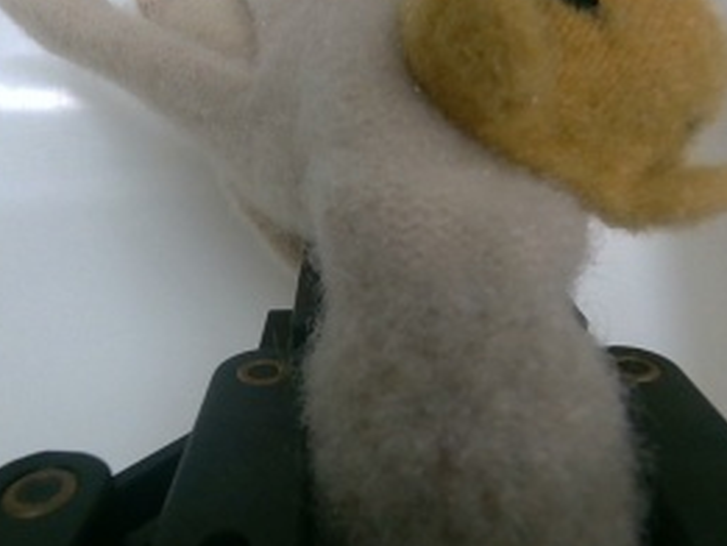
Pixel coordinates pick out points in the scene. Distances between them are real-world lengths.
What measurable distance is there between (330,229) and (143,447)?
0.304 feet

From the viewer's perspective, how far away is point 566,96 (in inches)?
2.61

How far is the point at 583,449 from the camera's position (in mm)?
61

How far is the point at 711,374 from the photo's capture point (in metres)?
0.165

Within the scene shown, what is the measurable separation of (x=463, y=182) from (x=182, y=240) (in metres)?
0.090

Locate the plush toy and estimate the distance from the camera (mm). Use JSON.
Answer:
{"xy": [463, 419], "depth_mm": 61}

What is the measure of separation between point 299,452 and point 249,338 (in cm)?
7.9

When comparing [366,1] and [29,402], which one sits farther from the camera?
[29,402]

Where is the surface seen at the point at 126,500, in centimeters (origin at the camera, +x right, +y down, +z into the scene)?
(-2.7, 2.6, 6.8)

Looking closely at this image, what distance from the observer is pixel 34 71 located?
138 mm

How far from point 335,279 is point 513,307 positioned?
2.1 cm

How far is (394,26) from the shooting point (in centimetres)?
7.5

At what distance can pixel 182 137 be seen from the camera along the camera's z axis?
0.144 meters

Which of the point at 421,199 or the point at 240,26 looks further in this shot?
the point at 240,26

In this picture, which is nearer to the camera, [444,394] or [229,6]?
[444,394]

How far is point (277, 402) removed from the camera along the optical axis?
0.076 m

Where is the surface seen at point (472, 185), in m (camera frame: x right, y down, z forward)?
(0.012, -0.010, 0.069)

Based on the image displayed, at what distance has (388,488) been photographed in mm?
61
